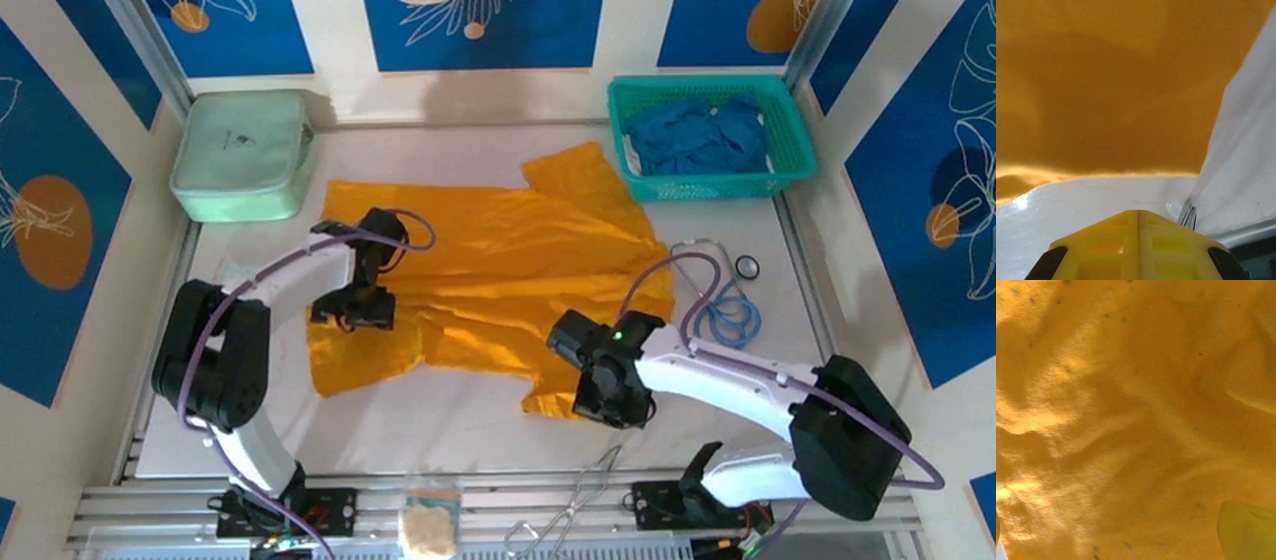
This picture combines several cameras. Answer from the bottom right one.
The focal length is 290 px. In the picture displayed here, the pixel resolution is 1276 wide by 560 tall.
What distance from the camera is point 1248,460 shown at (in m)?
0.118

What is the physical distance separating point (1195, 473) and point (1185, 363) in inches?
1.84

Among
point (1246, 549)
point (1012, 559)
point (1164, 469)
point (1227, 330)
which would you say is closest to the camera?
point (1246, 549)

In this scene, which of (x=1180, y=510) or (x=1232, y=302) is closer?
(x=1232, y=302)

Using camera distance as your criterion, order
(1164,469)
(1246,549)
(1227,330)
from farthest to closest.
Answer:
(1164,469)
(1227,330)
(1246,549)

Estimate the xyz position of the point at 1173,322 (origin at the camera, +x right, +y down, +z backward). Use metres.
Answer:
(0.013, -0.035, -0.104)

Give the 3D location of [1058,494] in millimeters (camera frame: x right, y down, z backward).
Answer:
(-39, 37, -139)

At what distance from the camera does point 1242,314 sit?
0.328 ft

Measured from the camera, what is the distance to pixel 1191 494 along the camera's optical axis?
0.128 meters

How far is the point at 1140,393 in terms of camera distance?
0.115 metres

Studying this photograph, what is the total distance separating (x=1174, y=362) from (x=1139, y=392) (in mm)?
18

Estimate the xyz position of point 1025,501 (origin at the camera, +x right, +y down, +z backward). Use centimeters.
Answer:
(-5.8, 4.3, -14.4)

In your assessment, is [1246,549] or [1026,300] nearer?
[1246,549]

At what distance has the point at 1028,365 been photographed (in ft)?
0.380

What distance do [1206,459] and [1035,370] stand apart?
8.1 cm

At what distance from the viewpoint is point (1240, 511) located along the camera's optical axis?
0.086 metres

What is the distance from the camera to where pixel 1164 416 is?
11.7 cm

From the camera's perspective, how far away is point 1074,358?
112 millimetres

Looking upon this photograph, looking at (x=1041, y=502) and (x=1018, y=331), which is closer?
(x=1018, y=331)

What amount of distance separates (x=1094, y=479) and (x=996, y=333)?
0.257 ft

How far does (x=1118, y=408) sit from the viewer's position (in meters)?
0.119

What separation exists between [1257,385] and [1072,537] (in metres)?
0.115

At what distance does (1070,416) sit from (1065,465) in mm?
25
